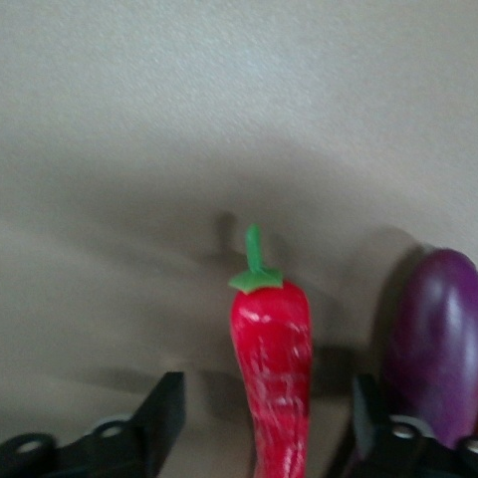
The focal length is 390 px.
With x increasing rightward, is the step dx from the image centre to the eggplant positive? yes
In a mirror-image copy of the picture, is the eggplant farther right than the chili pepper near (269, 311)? no
